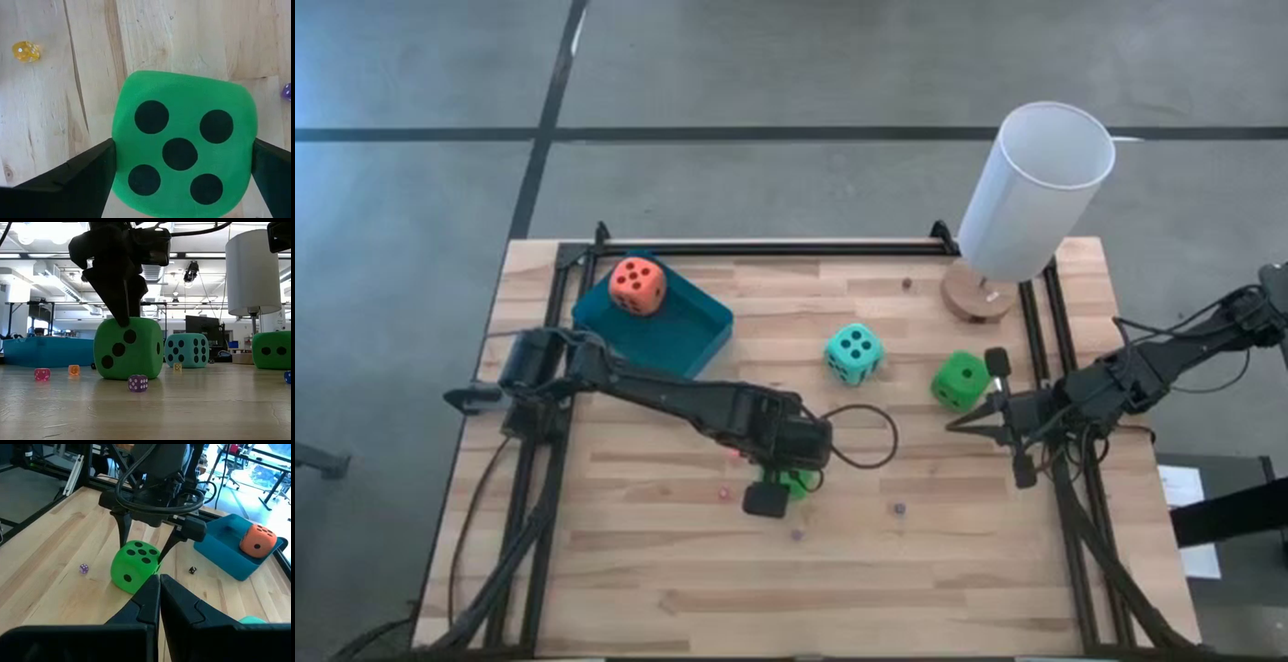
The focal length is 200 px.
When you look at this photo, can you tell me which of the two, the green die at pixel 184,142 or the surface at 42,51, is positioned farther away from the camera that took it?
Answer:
The surface at 42,51
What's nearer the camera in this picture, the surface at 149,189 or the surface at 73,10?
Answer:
The surface at 149,189
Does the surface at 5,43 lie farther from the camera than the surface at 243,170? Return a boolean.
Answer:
True
